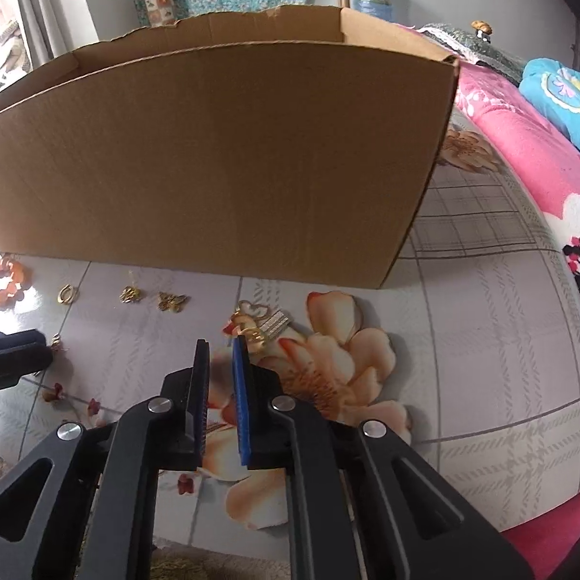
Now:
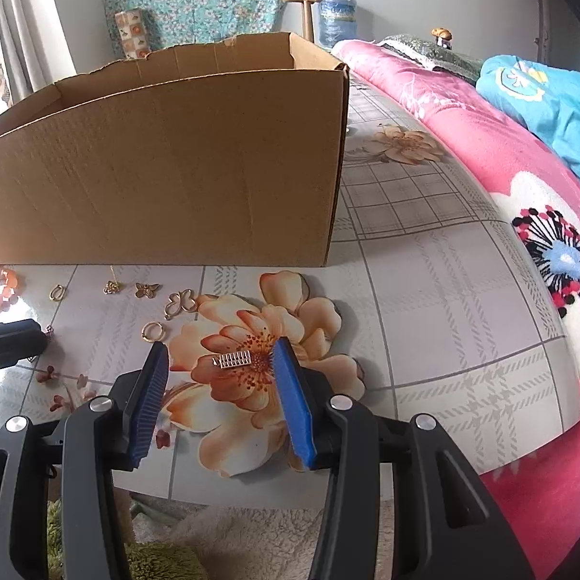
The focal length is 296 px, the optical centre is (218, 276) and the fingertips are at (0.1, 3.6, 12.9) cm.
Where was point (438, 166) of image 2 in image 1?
[497, 178]
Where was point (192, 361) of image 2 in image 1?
[224, 398]
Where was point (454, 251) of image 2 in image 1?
[513, 283]
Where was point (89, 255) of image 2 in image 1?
[104, 252]
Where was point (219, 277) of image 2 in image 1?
[258, 292]
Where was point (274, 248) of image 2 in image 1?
[328, 262]
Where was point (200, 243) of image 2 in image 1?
[239, 248]
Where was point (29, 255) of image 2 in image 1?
[36, 246]
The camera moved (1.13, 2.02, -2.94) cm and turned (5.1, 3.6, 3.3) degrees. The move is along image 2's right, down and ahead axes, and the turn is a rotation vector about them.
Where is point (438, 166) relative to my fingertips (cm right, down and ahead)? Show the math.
Same point in image 1: (497, 178)
Lens distortion: too large to triangulate
Estimated depth ≈ 19.3 cm
Right of the camera ≈ 19.4 cm
Down from the camera ≈ -9.6 cm
Offset = (right, down, depth) - fingertips = (19.4, -9.6, 19.3) - (0.1, 3.6, 12.9) = (19.3, -13.2, 6.4) cm
Between the fingers? no
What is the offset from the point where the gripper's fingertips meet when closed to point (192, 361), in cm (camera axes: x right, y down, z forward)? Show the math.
Same point in image 1: (224, 398)
Lens distortion: small
Without the rotation = (224, 398) rotated by (-5.1, -3.6, -3.3) degrees = (213, 430)
Shift in y = 430 - 361 = 69 px
Pixels from centre = 430 - 276 = 154 px
Depth = (focal length × move down - pixels from centre × move ahead) / shift = (296 × 2.02 - 154 × (-2.94)) / 69 = (597.92 - (-452.76)) / 69 = 1050.68 / 69 = 15.2 cm
Right of the camera = (x - centre x) × depth / focal length = (192 - 218) × 15.2 / 296 = -1.3 cm
Down from the camera = (y - centre y) × depth / focal length = (361 - 276) × 15.2 / 296 = 4.4 cm
Offset = (right, down, depth) - fingertips = (-1.3, 4.4, 15.2) - (0.1, 3.6, 12.9) = (-1.4, 0.8, 2.3) cm
Between the fingers? no
